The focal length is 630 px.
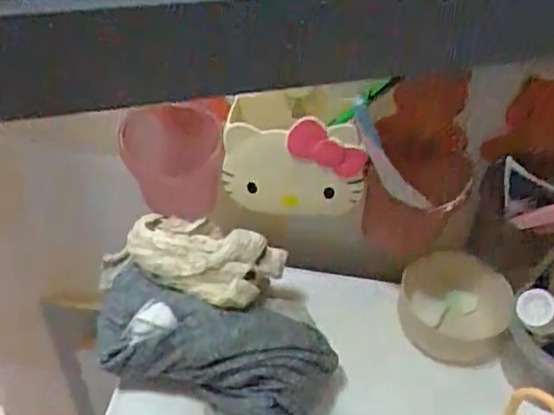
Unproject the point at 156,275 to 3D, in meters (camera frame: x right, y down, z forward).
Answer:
(-0.104, 0.058, 0.539)

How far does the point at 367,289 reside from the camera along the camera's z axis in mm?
659

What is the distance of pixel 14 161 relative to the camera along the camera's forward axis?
0.825m

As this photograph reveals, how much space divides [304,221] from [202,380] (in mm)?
182

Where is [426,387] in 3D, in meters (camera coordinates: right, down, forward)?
(0.147, 0.177, 0.614)

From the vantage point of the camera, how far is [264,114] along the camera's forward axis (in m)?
0.582

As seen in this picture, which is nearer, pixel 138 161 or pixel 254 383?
pixel 254 383

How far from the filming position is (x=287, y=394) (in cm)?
52.4

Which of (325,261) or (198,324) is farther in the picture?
(325,261)

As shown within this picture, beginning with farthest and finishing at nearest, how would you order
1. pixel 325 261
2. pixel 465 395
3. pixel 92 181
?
pixel 92 181 → pixel 325 261 → pixel 465 395

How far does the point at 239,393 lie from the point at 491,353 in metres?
0.249

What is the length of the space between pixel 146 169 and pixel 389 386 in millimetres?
341

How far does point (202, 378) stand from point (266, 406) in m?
0.059

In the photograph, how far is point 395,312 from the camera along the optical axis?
633 millimetres

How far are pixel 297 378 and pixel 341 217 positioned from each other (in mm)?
161

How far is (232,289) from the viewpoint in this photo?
1.703ft

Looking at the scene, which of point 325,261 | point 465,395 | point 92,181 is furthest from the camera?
point 92,181

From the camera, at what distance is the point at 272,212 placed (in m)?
0.612

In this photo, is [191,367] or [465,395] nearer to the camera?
[191,367]

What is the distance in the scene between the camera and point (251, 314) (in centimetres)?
52.0

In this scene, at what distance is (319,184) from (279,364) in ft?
0.532

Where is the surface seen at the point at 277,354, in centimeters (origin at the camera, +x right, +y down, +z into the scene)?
(0.0, 12.1, 51.3)

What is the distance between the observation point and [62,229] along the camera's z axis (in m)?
0.876
